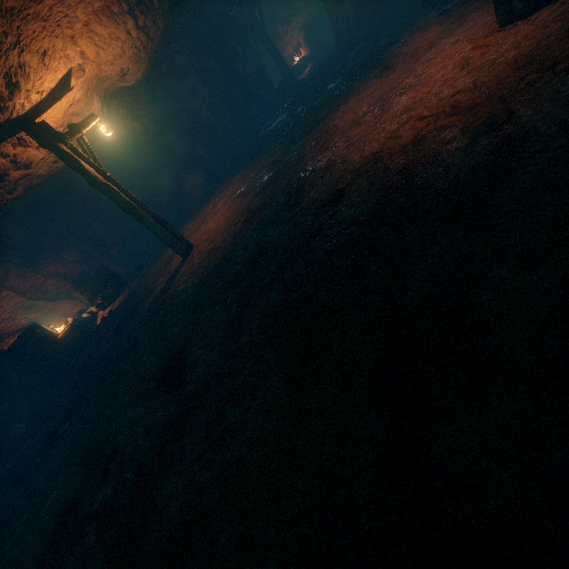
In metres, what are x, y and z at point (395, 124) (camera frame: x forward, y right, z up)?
(5.10, 1.98, 2.86)

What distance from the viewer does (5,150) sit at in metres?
7.20

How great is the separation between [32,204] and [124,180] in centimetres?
391

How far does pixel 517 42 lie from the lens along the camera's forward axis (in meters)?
4.16

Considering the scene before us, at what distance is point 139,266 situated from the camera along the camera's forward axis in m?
12.9

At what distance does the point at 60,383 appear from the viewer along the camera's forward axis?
9031mm

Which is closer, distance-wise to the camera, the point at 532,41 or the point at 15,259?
the point at 532,41

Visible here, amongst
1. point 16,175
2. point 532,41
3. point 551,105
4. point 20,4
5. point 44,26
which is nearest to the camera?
point 551,105

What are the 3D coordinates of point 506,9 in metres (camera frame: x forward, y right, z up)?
(4.55, 3.55, 4.40)

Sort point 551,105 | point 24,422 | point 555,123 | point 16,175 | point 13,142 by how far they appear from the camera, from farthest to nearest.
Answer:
point 24,422 > point 16,175 > point 13,142 > point 551,105 > point 555,123

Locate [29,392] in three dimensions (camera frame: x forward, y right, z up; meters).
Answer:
(10.91, -9.76, -4.14)

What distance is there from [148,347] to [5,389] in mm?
9486

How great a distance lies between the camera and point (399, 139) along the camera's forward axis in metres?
4.70

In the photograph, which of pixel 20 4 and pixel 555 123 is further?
pixel 20 4

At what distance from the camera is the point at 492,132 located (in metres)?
3.37

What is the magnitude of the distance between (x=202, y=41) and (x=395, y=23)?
862 centimetres

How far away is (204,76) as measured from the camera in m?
14.3

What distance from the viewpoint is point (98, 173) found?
7.54 metres

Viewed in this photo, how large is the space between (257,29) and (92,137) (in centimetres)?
1197

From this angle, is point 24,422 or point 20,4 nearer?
point 20,4

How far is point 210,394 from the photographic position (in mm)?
3734

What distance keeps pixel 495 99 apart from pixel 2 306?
17697 millimetres

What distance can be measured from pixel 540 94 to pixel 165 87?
47.4ft
